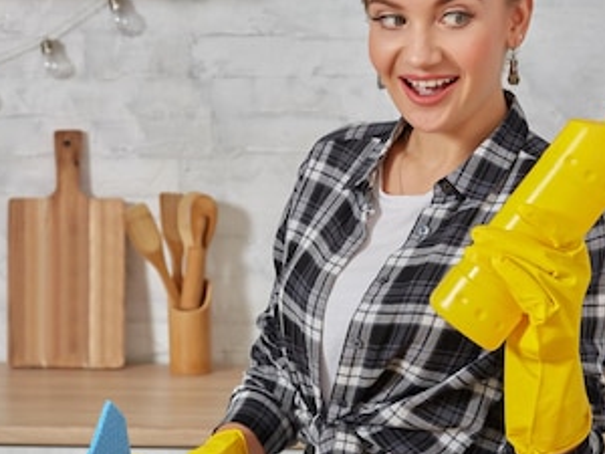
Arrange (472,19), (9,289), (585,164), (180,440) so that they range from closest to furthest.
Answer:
(585,164) → (472,19) → (180,440) → (9,289)

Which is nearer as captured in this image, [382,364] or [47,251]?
[382,364]

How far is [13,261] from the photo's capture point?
2.96m

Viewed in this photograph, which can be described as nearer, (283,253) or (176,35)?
(283,253)

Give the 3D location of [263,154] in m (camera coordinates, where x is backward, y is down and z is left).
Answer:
(-3.02, -0.14, 0.08)

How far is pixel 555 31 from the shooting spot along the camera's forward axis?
300 cm

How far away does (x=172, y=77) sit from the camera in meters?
3.00

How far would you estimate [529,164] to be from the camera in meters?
1.63

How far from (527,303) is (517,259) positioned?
0.04 metres

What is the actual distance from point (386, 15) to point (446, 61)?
0.09m

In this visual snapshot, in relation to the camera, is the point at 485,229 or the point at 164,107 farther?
the point at 164,107

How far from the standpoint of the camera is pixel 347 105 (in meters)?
3.01

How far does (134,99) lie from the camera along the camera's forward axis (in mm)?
3010

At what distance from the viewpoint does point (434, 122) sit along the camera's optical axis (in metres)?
1.59

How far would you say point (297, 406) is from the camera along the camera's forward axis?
1738mm

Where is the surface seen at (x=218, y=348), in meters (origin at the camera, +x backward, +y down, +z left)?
(-3.04, 0.23, 0.16)

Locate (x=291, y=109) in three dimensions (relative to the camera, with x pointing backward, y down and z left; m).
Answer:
(-3.01, -0.22, 0.02)

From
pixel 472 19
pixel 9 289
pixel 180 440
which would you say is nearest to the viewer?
pixel 472 19

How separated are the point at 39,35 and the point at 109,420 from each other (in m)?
1.69

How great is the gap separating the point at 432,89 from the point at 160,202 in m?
1.45

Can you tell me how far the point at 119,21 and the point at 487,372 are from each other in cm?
158

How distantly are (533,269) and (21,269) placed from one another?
1790mm

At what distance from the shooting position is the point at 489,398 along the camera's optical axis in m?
1.59
